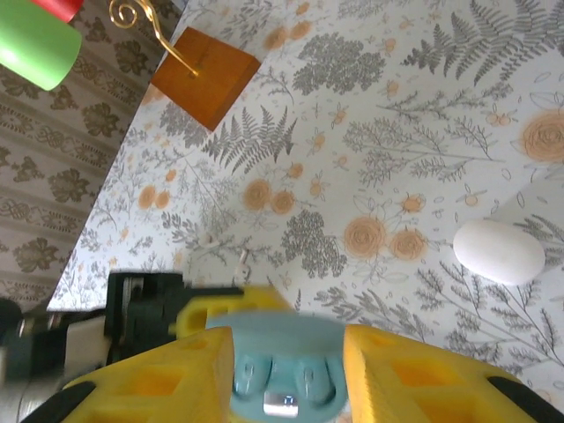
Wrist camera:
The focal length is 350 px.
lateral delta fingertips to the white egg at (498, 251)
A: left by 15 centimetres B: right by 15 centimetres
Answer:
B
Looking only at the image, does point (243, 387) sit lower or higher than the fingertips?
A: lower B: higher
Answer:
A
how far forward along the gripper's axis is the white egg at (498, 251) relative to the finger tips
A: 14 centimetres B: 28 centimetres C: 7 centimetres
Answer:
A
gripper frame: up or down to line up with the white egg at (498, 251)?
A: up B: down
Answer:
B
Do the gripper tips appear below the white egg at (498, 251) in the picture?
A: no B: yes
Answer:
B
